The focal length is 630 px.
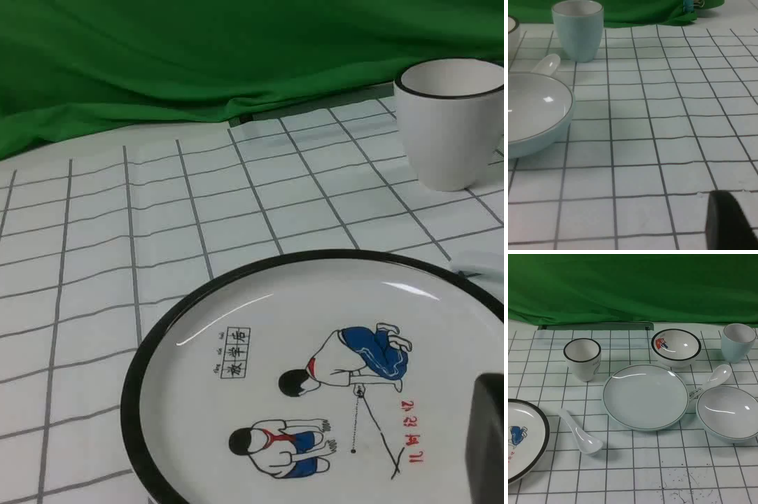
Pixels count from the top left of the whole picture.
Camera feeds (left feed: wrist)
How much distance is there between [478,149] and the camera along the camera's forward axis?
419 millimetres

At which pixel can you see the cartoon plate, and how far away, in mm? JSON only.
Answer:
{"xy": [259, 309], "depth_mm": 354}

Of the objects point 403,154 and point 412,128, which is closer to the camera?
point 412,128

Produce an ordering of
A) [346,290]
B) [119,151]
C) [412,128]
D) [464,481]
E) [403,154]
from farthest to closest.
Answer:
1. [119,151]
2. [403,154]
3. [412,128]
4. [346,290]
5. [464,481]

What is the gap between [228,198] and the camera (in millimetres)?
482

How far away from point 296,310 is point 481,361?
0.101 metres

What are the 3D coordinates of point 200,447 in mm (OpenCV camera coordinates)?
(-23, 87, 283)

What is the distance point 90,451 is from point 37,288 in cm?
15.0

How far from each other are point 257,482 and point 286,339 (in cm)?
8.7

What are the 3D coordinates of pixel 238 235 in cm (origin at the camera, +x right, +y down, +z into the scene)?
(-0.9, -1.2, 43.6)

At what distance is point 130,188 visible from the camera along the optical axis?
51.3 centimetres

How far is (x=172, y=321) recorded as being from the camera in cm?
33.2

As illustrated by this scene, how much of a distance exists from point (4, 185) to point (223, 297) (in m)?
0.286

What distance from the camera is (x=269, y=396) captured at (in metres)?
0.304

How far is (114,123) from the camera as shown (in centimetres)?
62.0

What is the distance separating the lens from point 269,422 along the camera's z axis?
291 millimetres

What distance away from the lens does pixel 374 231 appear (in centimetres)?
41.9

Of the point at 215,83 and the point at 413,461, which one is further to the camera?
the point at 215,83
